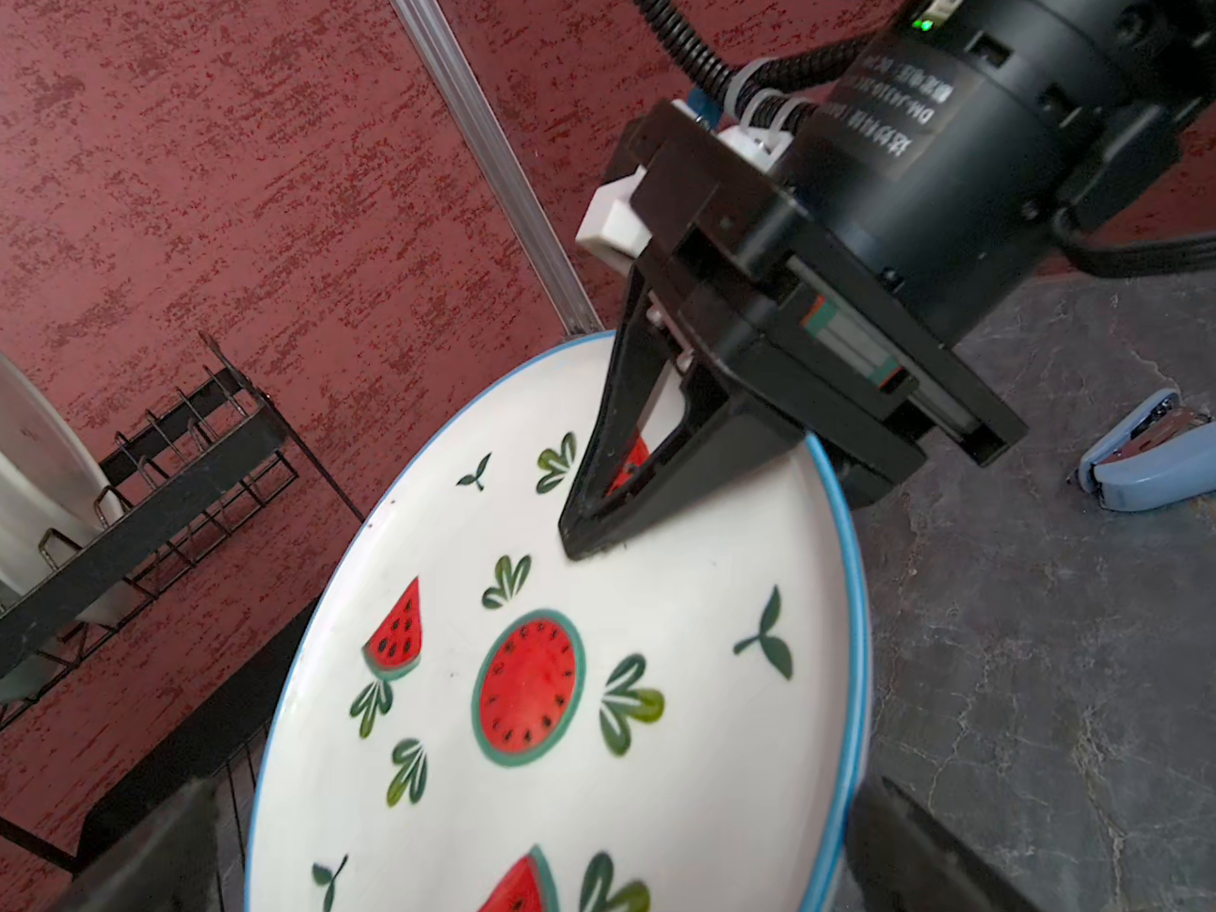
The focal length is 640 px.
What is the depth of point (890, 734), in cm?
29.0
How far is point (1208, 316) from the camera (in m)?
0.358
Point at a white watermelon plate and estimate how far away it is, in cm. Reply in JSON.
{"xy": [564, 724], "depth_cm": 16.1}
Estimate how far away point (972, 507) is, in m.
0.350
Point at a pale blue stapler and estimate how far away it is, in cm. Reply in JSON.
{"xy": [1171, 460], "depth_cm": 28.9}
